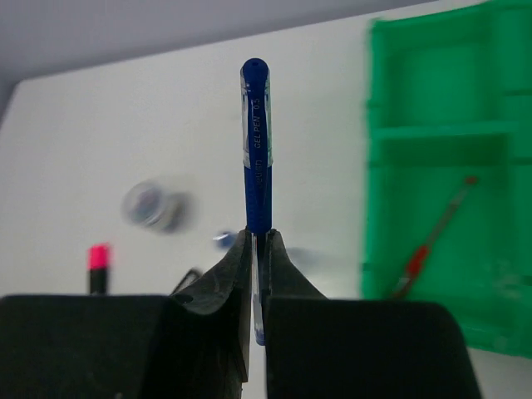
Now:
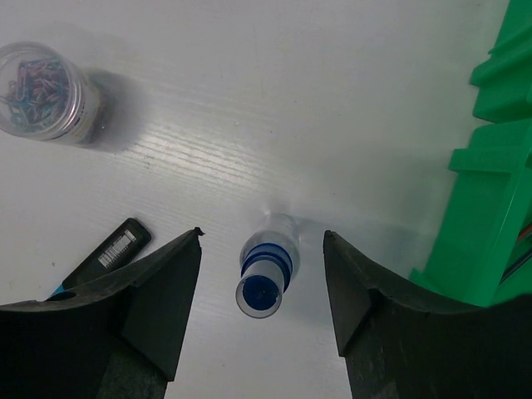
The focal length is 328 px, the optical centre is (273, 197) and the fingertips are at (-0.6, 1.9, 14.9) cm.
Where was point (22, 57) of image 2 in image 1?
[141, 191]
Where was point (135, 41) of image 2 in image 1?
[193, 174]
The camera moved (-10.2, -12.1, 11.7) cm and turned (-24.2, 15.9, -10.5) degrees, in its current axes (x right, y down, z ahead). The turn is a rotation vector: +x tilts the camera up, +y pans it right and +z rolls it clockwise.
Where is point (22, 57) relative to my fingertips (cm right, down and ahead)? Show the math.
In image 1: (141, 191)
Lens distortion: small
Without the rotation = (141, 191) rotated by (24.2, -15.9, 10.5) degrees = (8, -19)
Shift in y = -19 − 57 = -76 px
Pixels from centre = -19 − 197 = -216 px
Depth = (focal length × move down − pixels from centre × move ahead) ÷ shift = (328 × (-12.1) − (-216) × 11.7) ÷ (-76) = (-3968.8 − (-2527.2)) ÷ (-76) = -1441.6 ÷ (-76) = 19.0 cm
Right of the camera ≈ -14.8 cm
Down from the camera ≈ -8.2 cm
Offset = (right, down, depth) − fingertips = (-14.8, -8.2, 19.0) − (-0.6, 1.9, 14.9) = (-14.2, -10.1, 4.1) cm
Between the fingers? no
